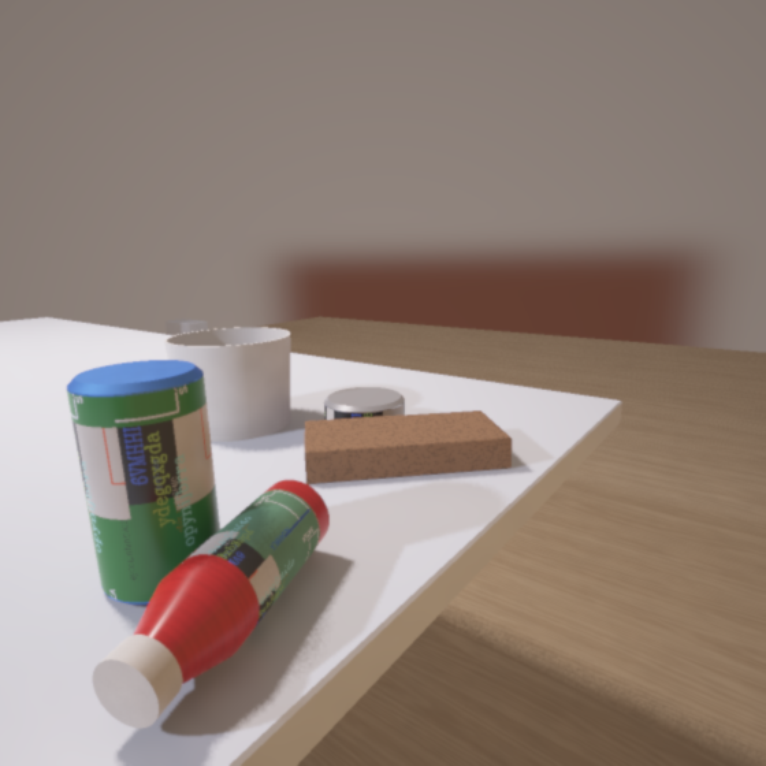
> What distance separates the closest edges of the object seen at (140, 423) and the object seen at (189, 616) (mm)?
7
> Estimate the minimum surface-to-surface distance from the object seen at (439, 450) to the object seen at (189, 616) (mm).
84
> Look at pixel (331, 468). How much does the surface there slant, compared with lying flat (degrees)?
90
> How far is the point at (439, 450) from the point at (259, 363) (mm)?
202
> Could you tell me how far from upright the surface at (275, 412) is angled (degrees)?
3
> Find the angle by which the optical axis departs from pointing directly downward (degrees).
76
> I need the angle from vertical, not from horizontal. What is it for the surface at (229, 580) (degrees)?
51
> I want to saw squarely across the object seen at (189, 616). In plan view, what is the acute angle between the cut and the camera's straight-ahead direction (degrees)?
73
